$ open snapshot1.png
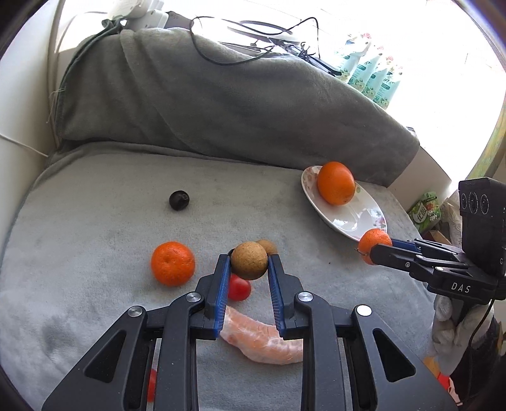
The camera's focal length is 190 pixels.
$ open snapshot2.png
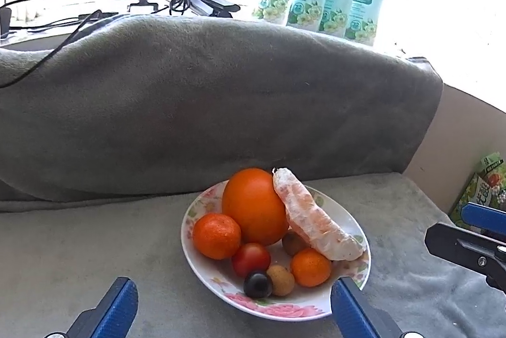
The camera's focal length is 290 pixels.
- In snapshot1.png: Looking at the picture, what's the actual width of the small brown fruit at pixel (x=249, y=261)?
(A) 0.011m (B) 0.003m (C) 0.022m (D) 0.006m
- (C) 0.022m
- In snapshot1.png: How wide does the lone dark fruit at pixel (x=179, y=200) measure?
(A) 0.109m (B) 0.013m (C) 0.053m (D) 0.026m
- (D) 0.026m
